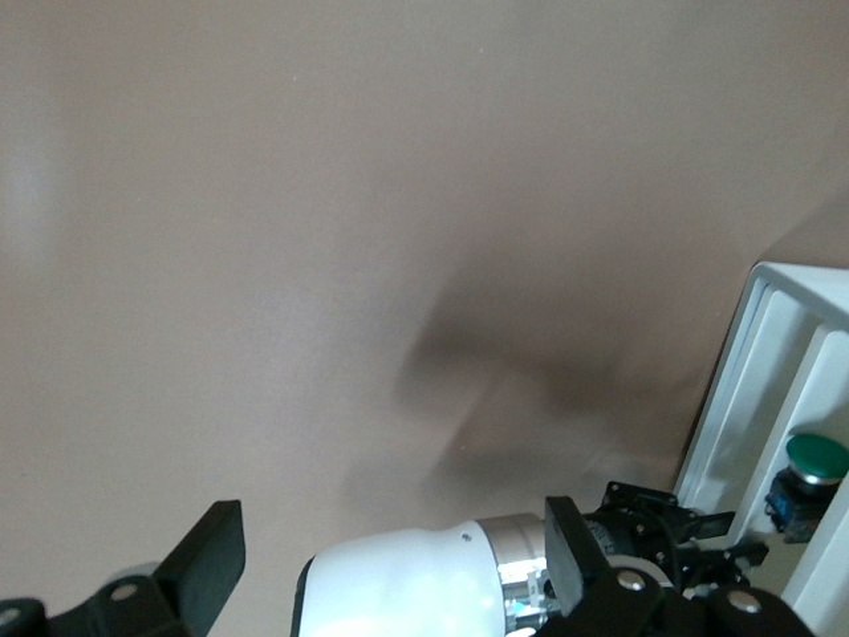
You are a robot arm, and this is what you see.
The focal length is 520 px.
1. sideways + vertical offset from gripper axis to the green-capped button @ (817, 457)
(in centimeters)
right by 27 cm, then down by 5 cm
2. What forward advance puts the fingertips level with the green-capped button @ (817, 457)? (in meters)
0.16 m
